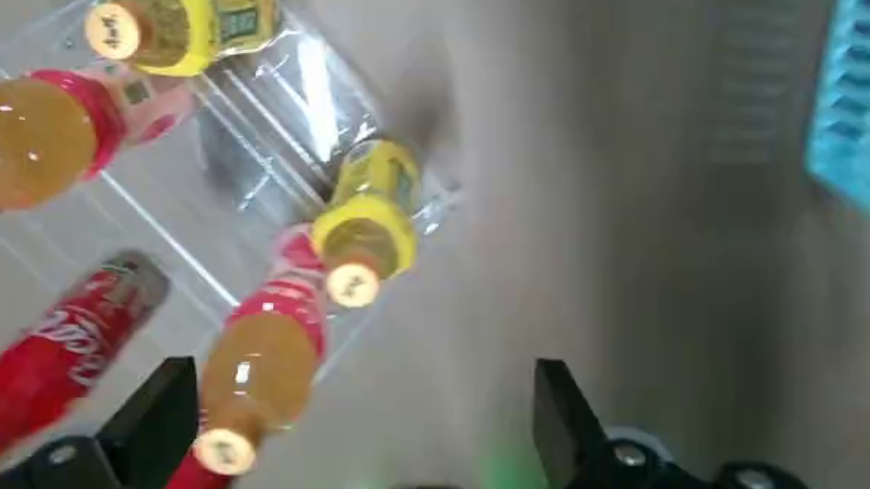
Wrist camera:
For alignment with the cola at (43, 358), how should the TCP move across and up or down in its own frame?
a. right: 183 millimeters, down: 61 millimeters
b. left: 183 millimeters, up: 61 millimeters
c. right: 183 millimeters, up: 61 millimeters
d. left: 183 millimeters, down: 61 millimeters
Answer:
d
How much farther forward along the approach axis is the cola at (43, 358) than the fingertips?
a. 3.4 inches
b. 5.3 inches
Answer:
b
